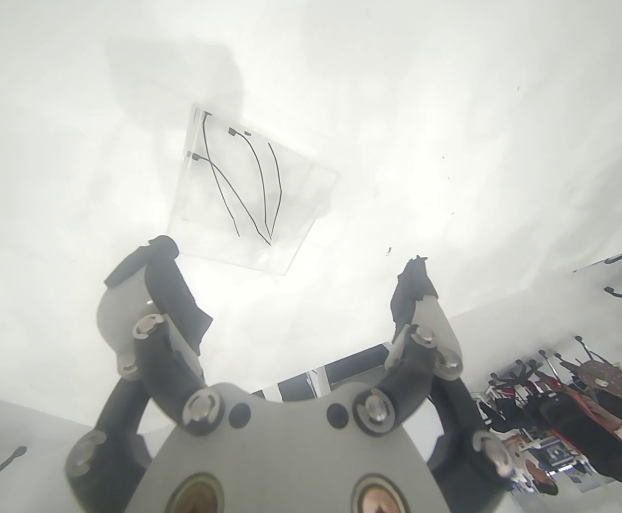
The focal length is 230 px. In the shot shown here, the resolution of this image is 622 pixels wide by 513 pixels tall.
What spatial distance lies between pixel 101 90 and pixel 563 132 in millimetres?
390

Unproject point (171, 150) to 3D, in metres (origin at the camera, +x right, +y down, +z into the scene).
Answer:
(-0.098, -0.074, 0.149)

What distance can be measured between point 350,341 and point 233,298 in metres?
0.211

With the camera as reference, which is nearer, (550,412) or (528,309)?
(528,309)

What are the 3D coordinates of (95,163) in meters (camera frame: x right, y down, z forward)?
(-0.146, -0.062, 0.140)

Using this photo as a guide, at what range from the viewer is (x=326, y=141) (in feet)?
0.584

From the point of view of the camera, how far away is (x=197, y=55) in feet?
0.417

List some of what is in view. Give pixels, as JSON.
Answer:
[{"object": "shallow clear square tray", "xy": [307, 191]}]

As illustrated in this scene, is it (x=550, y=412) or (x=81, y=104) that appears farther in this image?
(x=550, y=412)

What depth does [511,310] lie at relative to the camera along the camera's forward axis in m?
2.229

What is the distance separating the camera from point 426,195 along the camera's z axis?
0.239 m

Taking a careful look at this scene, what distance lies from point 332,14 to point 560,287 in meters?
2.988

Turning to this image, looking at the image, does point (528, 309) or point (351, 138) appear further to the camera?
point (528, 309)

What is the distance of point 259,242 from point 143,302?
0.136m

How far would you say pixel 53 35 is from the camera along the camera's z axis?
10.6 cm

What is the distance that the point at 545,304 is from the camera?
2342 mm

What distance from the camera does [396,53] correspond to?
0.158 metres

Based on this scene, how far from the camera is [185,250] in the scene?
0.195 meters
